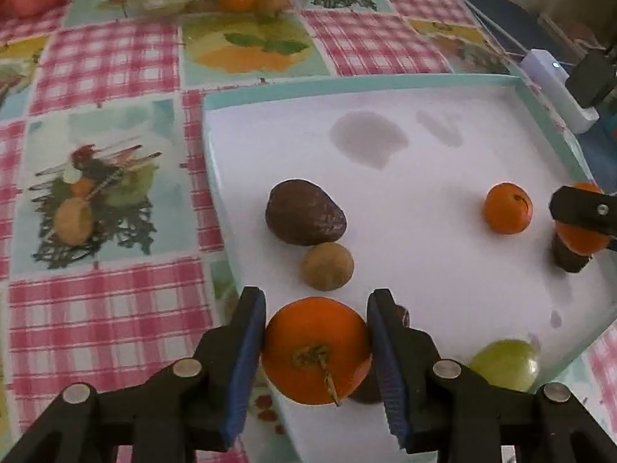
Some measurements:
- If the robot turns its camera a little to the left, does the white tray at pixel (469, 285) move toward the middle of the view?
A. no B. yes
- A.
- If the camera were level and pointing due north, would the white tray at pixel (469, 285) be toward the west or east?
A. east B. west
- A.
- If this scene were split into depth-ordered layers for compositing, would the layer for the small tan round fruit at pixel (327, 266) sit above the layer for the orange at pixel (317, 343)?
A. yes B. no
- B.
